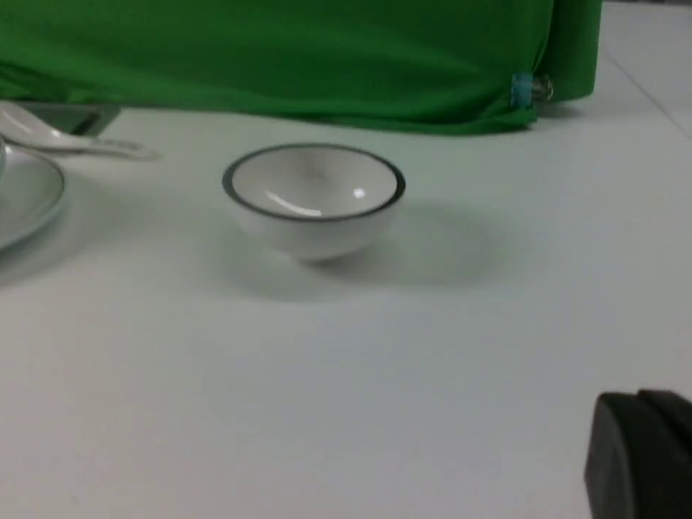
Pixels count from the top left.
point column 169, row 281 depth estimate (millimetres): 408
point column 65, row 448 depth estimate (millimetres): 298
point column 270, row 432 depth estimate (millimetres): 307
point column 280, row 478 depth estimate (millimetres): 284
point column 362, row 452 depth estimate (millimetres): 297
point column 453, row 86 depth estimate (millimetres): 625
